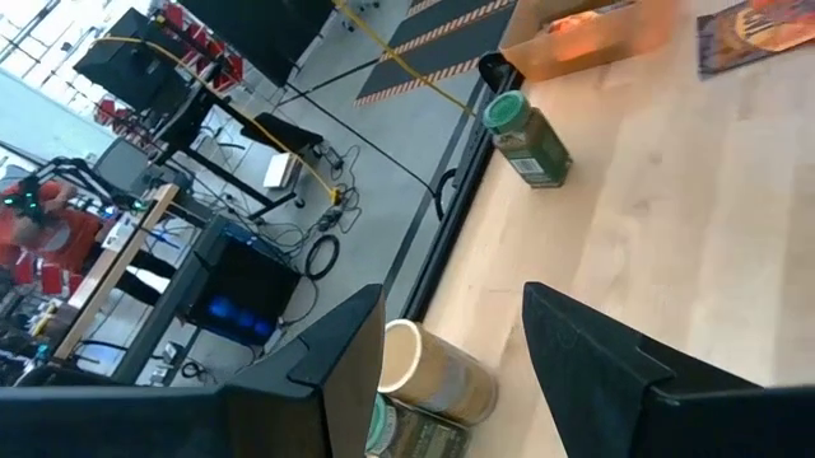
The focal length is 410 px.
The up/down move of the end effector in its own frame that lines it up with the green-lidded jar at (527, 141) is 0.002 meters up.
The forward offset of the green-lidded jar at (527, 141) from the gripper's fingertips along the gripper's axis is 0.309 meters.
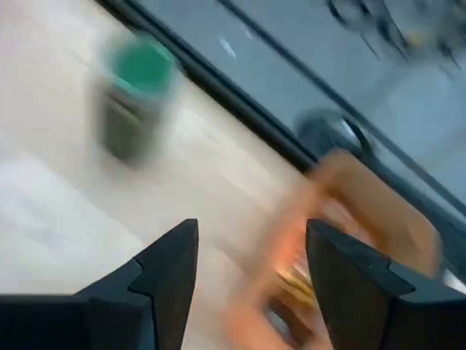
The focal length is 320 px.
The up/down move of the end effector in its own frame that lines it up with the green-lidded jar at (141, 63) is 0.053 meters up.
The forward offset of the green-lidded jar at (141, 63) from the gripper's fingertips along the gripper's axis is 0.107 meters.
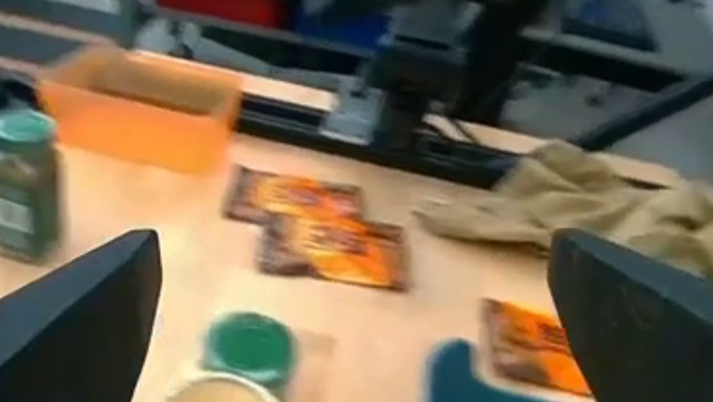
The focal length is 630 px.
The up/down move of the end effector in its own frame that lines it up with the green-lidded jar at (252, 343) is 0.127 meters down.
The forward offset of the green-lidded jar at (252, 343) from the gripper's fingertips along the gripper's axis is 0.149 meters.
